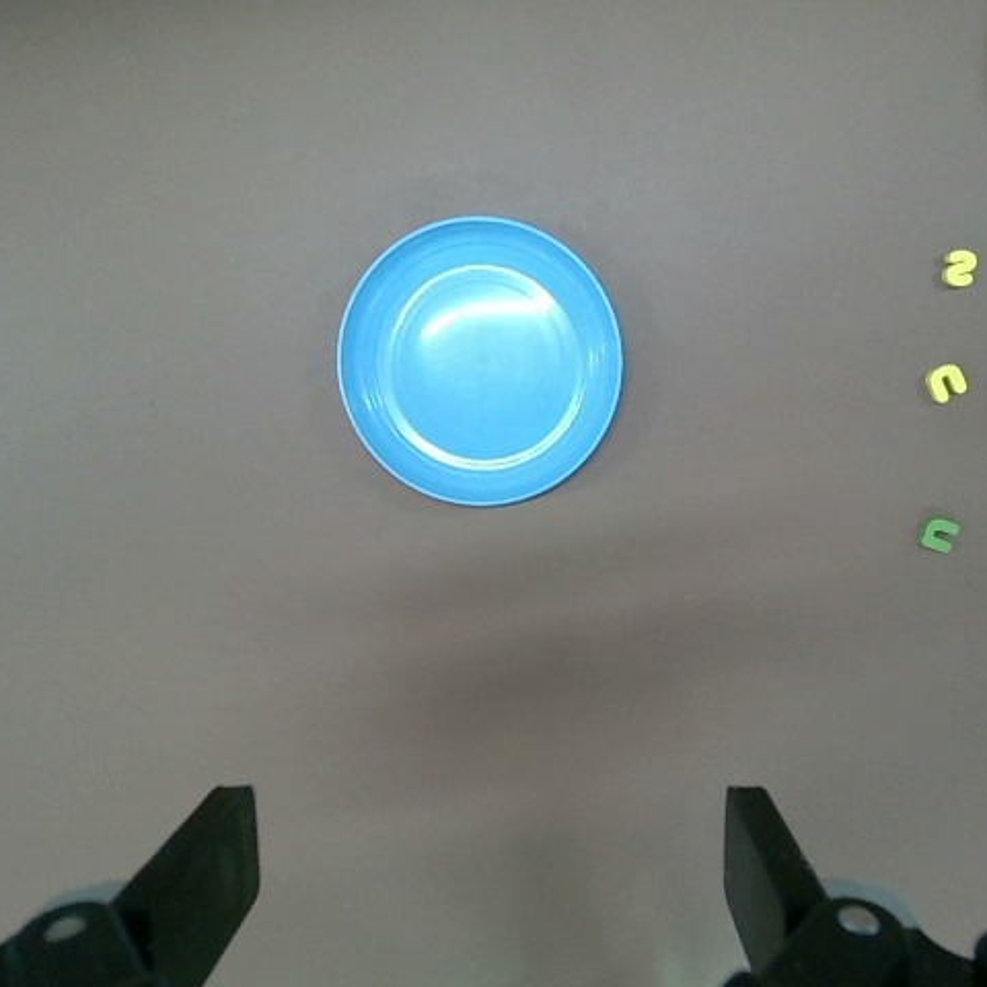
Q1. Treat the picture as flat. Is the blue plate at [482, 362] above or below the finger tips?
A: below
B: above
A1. B

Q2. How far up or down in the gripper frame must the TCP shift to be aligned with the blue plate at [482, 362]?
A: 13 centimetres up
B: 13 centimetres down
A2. A

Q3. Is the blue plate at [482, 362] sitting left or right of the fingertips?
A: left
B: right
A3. A

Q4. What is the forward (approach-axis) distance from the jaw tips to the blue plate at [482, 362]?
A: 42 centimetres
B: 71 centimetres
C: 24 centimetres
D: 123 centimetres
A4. A

